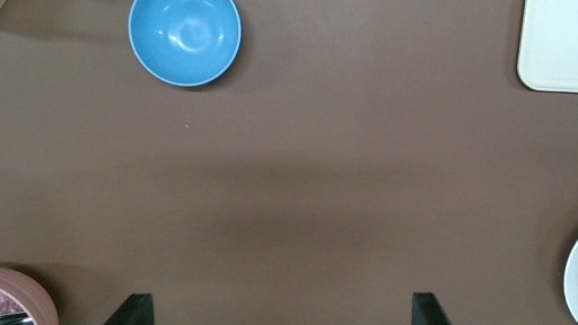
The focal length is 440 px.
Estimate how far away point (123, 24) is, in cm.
56.7
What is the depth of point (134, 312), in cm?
13.5
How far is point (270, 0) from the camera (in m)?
0.567
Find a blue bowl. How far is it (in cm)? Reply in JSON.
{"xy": [184, 24], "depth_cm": 55.4}
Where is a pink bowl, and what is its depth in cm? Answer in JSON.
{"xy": [12, 283], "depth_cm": 56.1}
